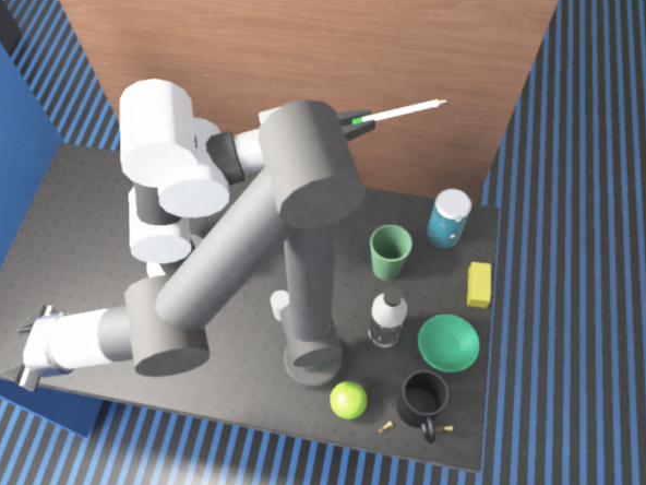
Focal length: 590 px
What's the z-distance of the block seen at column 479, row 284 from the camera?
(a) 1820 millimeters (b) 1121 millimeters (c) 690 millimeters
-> (b) 1121 millimeters
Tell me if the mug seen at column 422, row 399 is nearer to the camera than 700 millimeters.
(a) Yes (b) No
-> (b) No
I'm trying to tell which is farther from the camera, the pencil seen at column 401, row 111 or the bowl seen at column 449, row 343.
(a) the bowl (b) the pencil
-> (a) the bowl
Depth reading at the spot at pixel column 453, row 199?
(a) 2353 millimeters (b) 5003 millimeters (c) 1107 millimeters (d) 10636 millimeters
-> (c) 1107 millimeters
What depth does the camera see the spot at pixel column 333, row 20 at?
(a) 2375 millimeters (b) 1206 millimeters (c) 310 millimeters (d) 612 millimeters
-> (b) 1206 millimeters
